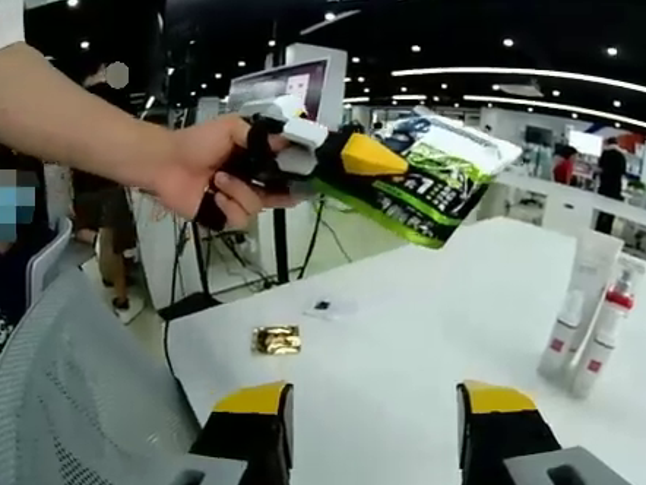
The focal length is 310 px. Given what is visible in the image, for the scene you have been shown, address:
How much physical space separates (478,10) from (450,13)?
1.295 feet

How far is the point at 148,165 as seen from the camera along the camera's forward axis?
0.23m

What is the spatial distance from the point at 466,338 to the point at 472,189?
0.862 feet

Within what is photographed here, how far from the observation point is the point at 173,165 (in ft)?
0.79

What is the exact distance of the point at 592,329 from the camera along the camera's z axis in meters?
0.23

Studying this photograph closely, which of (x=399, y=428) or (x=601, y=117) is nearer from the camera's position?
(x=399, y=428)

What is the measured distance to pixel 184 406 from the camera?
283 mm

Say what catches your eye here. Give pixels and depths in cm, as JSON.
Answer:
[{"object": "green pouch", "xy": [449, 170], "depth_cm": 21.5}, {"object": "bench", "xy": [430, 345], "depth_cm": 37.3}, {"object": "bottles", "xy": [588, 313], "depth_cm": 24.4}]

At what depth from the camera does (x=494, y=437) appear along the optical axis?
0.06 m

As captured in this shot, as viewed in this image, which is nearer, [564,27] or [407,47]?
[564,27]

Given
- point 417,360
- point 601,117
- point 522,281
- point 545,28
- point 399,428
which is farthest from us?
point 601,117

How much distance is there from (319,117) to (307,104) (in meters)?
0.05

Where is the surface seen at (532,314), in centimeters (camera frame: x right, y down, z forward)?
(34.1, 12.0, 41.3)

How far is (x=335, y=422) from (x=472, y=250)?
23.10 inches

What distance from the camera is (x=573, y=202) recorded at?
171.4 cm

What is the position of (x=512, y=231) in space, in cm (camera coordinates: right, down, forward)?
(60.9, -4.0, 86.8)

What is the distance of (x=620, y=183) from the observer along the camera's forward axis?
8.515ft

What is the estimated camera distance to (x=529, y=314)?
16.41 inches
